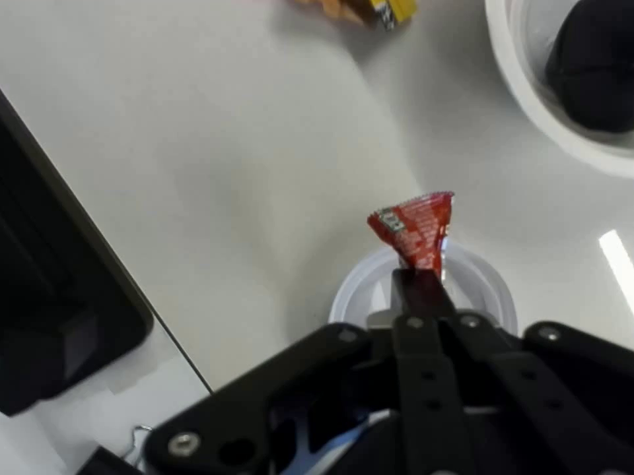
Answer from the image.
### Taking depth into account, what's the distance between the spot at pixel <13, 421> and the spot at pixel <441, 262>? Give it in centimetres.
about 21.1 cm

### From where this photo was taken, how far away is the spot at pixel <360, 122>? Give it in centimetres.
about 23.7 cm

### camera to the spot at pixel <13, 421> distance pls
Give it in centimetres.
about 23.1 cm

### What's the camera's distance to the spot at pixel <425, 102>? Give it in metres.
about 0.239 m

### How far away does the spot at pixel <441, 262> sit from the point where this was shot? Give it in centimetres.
about 16.7 cm

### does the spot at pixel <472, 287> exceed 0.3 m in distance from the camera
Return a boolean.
false

